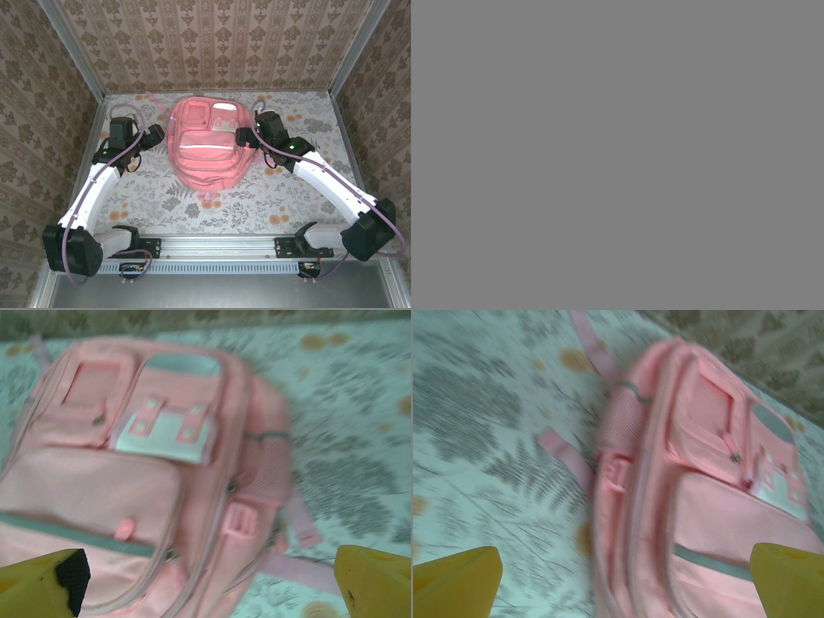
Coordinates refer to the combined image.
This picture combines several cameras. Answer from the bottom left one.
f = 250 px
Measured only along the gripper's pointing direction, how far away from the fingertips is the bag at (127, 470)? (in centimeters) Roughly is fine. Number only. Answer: 17
